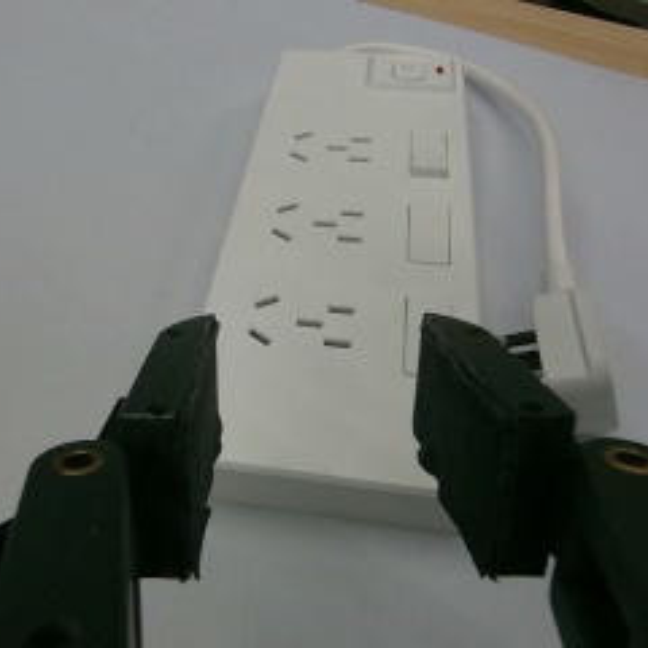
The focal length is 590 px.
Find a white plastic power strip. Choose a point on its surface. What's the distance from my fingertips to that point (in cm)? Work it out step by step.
Where the fingertips would meet: pixel (315, 357), depth ≈ 11.2 cm
White plastic power strip: pixel (352, 238), depth ≈ 20.3 cm
Forward = object depth - fingertip depth = 20.3 - 11.2 = 9.1 cm
Right of the fingertips ≈ 2.0 cm
Down from the fingertips ≈ -3.6 cm
Total distance = sqrt(forward^2 + right^2 + down^2) = sqrt(9.1^2 + 2.0^2 + (-3.6)^2) = 10.0 cm
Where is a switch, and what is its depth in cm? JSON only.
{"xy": [430, 230], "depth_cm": 20.2}
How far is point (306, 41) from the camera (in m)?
0.337
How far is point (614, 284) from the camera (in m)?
0.216
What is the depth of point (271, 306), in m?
0.186
